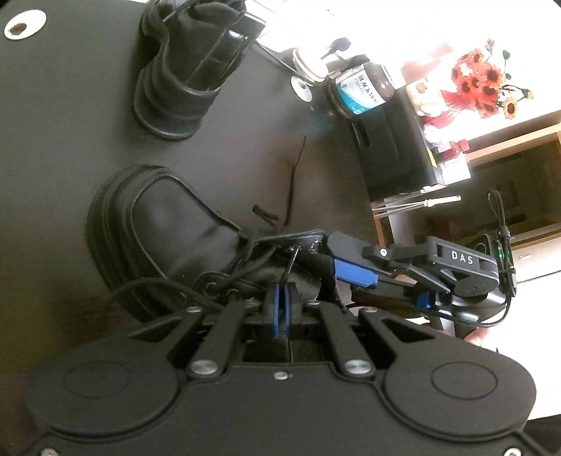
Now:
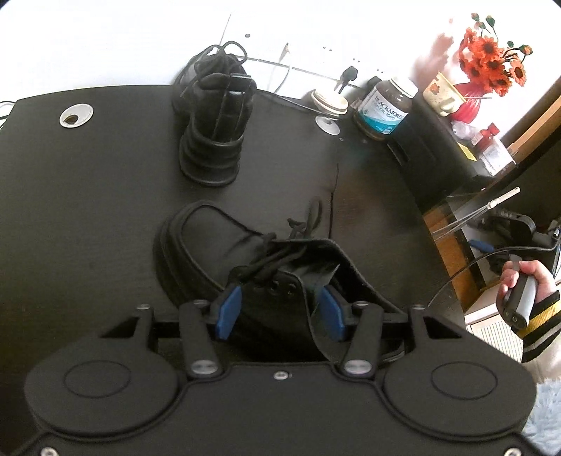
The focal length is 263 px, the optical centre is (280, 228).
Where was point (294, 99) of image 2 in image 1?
[273, 51]
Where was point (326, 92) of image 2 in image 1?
[309, 55]
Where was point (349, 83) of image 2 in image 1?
[336, 52]
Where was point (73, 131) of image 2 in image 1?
[16, 44]
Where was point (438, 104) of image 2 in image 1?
[418, 103]
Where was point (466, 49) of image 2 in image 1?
[465, 64]
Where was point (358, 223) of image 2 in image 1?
[313, 205]
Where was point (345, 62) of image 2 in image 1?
[341, 31]
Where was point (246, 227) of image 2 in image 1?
[214, 213]
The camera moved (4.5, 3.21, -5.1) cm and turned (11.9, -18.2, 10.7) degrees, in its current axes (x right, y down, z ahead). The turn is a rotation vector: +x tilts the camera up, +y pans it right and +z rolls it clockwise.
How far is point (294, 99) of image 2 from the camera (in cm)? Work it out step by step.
In image 1: (273, 51)
Lens distortion: too large to triangulate
Depth: about 53.2 cm
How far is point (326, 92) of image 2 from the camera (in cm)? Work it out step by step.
In image 1: (309, 55)
Lens distortion: too large to triangulate
Depth: about 53.0 cm
